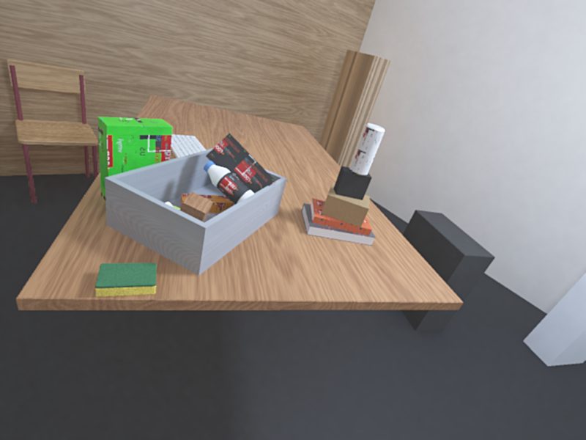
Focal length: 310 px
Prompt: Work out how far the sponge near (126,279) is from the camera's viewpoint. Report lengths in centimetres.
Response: approximately 56.2 cm

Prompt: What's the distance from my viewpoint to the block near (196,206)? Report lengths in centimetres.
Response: approximately 64.6 cm

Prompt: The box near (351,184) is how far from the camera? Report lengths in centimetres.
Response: approximately 89.9 cm

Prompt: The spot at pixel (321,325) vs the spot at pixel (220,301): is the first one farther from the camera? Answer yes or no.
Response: yes

